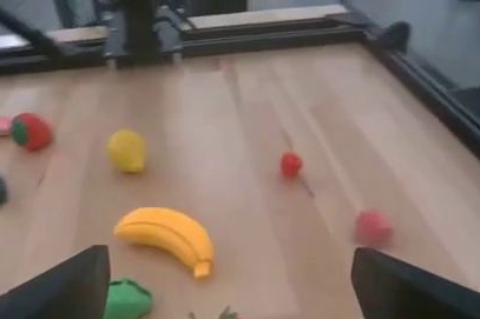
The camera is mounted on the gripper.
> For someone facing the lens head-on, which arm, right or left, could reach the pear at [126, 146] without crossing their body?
right
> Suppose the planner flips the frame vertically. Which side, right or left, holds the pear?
left
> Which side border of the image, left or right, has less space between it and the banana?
left
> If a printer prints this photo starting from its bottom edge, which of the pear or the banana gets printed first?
the banana
